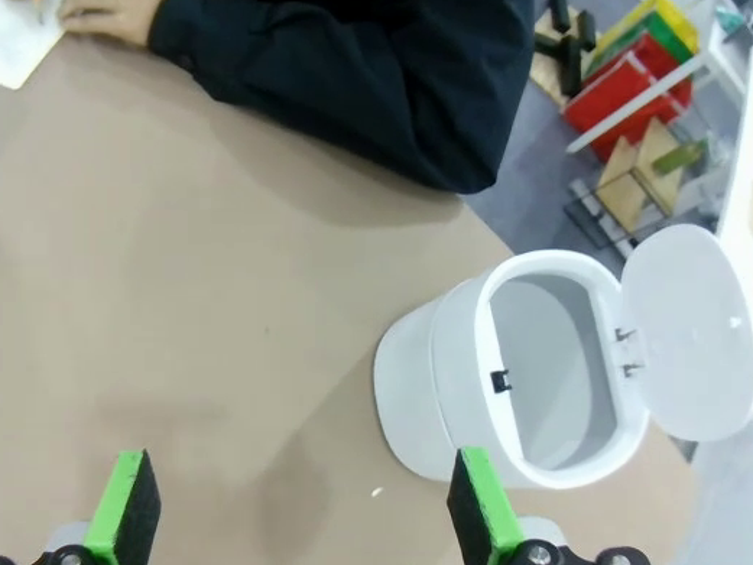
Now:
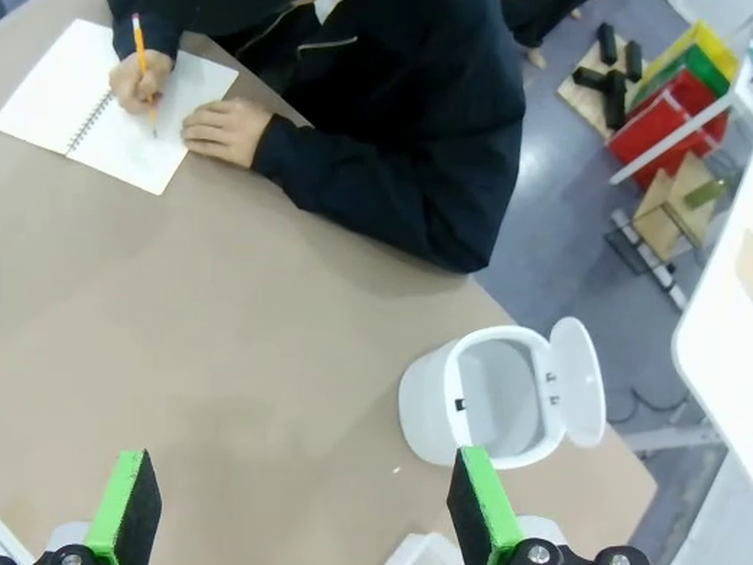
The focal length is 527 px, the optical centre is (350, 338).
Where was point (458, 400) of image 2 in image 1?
[497, 374]
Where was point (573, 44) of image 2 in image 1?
hidden
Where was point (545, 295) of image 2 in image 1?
hidden
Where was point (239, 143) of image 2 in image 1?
[130, 8]
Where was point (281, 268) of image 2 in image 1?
[187, 182]
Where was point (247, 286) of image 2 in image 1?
[135, 210]
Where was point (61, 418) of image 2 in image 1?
out of view
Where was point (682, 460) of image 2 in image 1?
hidden
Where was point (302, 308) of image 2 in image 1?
[220, 242]
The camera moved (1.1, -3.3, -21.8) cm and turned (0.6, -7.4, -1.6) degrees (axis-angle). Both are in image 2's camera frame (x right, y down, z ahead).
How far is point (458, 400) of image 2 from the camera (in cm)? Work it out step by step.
Same point in image 1: (497, 374)
Lens distortion: small
Without the rotation = (497, 374) rotated by (-0.6, 7.4, 1.6) degrees = (572, 387)
Disparity in x = 572 − 458 = 114 px
Pixels from centre = 572 − 350 = 222 px
Depth = (focal length × move right − pixels from centre × move ahead) ÷ disparity = (527 × 1.1 − 222 × (-21.8)) ÷ 114 = (579.7 − (-4839.6)) ÷ 114 = 5419.3 ÷ 114 = 47.5 cm
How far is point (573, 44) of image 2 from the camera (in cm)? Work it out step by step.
Same point in image 1: hidden, so can't triangulate
Depth by eye ≈ 207.6 cm
